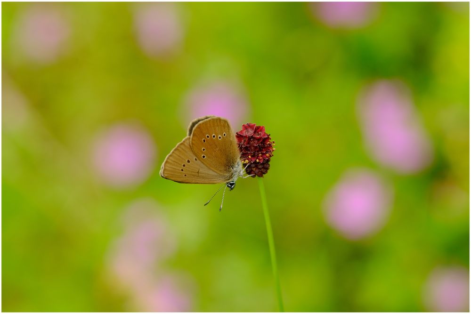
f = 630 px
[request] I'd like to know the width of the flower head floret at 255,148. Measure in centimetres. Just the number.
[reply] 0.9
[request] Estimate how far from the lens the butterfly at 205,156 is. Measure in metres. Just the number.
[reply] 0.181
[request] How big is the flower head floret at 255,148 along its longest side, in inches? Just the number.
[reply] 0.5
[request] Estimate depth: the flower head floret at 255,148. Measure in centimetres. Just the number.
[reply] 16.2
